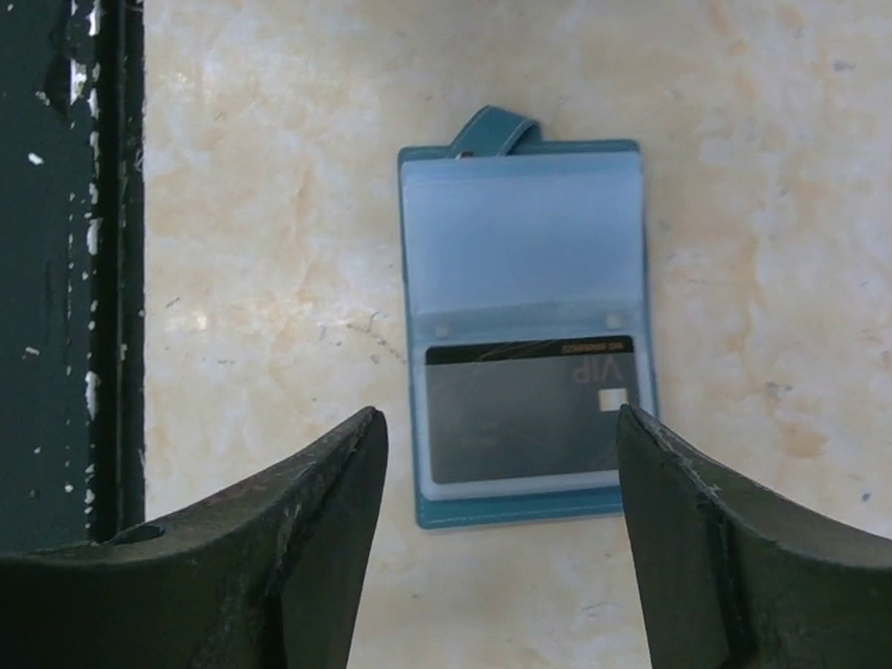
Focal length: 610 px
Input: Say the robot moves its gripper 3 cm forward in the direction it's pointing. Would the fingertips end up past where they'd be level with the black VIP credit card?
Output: no
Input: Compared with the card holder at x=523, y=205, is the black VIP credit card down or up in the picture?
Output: down
